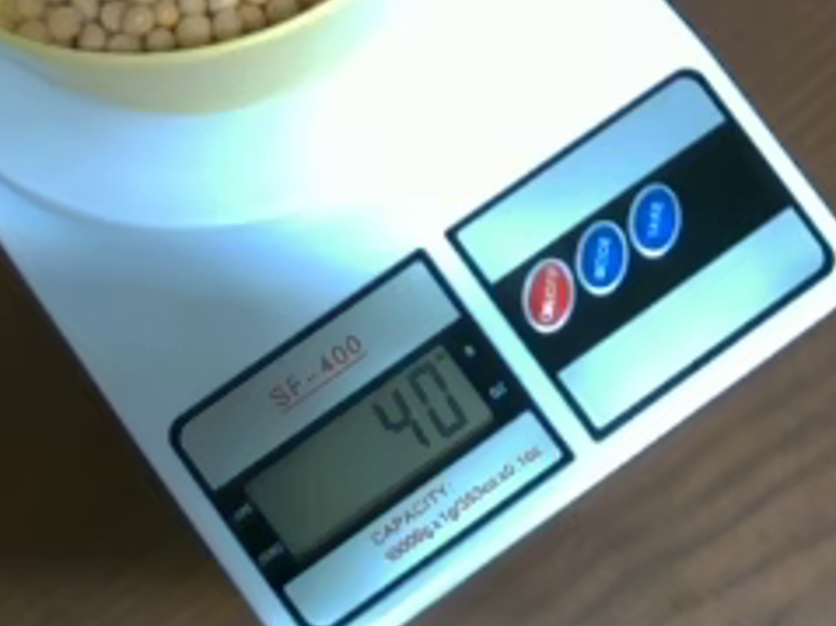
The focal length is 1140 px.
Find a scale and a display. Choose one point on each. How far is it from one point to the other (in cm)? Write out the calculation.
Scale: at (404, 281), depth ≈ 24.3 cm
Display: at (418, 417), depth ≈ 24.0 cm
Gap in the image plane ≈ 2.9 cm
Depth gap = 24.3 - 24.0 = 0.3 cm
Distance = sqrt(gap in the image plane^2 + depth gap^2) = sqrt(2.9^2 + 0.3^2) = 2.9 cm
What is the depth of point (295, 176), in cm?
23.7
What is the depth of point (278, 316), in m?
0.242
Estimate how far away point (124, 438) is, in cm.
26.1
